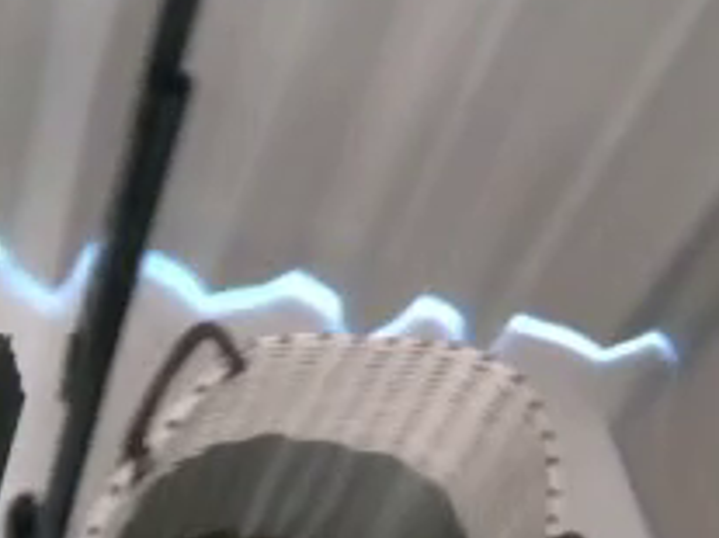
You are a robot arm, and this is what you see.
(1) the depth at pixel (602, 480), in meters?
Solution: 1.59 m
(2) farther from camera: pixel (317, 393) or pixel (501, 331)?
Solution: pixel (501, 331)
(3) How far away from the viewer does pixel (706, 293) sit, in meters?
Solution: 1.74 m
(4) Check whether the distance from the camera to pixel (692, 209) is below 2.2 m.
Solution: yes
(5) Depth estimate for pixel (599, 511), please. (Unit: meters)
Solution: 1.55 m
